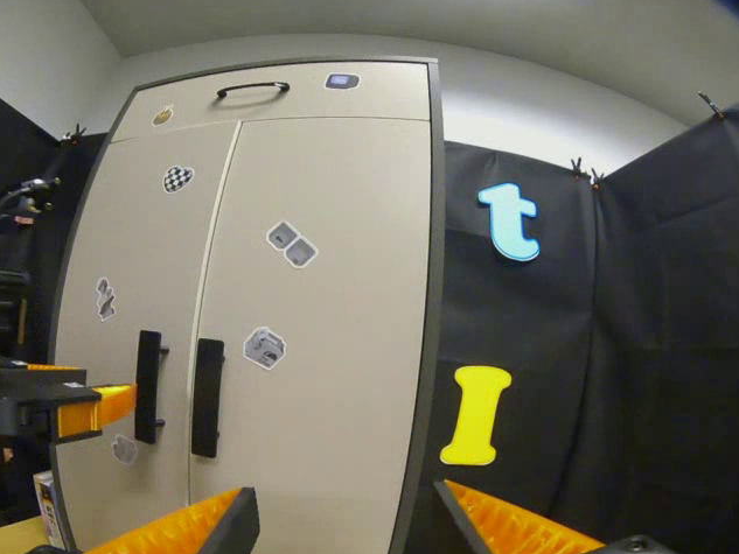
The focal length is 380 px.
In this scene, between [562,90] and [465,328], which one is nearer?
[465,328]

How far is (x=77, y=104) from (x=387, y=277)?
2.08 metres

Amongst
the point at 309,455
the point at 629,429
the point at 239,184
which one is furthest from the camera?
the point at 629,429

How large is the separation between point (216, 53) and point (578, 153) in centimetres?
198.0

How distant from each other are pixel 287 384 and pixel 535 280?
82.5cm

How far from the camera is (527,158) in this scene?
3.621 feet

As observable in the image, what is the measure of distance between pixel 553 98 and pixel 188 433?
189.8 centimetres

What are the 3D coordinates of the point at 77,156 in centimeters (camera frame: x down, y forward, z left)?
(-60.8, 107.9, 114.0)

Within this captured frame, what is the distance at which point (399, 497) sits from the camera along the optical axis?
1.052 feet

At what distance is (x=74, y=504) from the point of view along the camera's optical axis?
317mm

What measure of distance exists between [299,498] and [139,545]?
1.018ft

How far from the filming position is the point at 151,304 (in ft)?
1.28

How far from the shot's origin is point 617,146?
1.27 meters

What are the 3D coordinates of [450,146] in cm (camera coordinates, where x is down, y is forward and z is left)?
(-48.5, 112.2, -26.5)

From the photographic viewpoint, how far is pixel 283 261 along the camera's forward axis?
1.289ft

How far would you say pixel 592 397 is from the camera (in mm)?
836

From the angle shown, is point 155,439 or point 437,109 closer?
point 155,439

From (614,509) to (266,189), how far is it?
3.621 feet

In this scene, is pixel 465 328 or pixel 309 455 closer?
pixel 309 455

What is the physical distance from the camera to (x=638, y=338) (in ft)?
2.52

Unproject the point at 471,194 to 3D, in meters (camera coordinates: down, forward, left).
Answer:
(-0.284, 1.053, -0.302)

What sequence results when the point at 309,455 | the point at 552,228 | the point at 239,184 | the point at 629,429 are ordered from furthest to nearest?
the point at 552,228, the point at 629,429, the point at 239,184, the point at 309,455

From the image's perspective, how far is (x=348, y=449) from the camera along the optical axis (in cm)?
33.7
